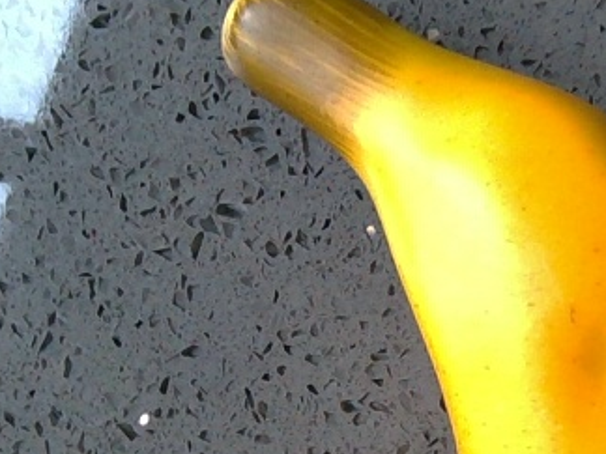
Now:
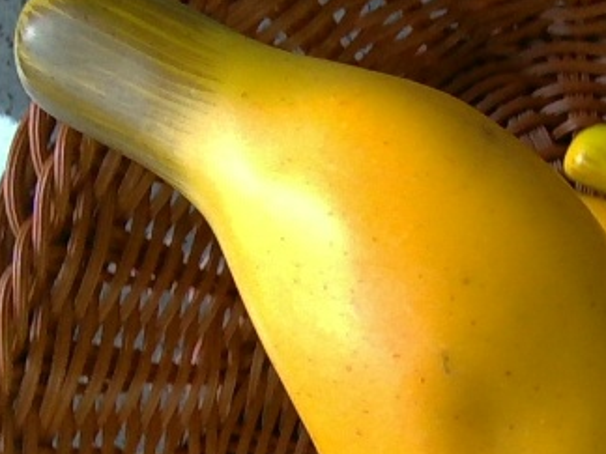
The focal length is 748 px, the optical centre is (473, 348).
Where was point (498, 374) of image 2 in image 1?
moved
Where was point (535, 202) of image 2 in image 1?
moved
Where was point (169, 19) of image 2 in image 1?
moved
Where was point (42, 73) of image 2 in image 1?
moved
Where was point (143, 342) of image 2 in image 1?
out of view
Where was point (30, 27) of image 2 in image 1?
moved
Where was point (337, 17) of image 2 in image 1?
out of view
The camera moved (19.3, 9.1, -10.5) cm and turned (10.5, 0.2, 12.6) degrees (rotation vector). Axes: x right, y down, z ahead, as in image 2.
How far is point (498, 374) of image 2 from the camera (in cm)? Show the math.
Match in image 1: it moved, so can't triangulate
Depth by eye ≈ 6.5 cm
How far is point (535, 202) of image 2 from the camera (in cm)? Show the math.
Match in image 1: it moved, so can't triangulate
Depth by eye ≈ 7.0 cm
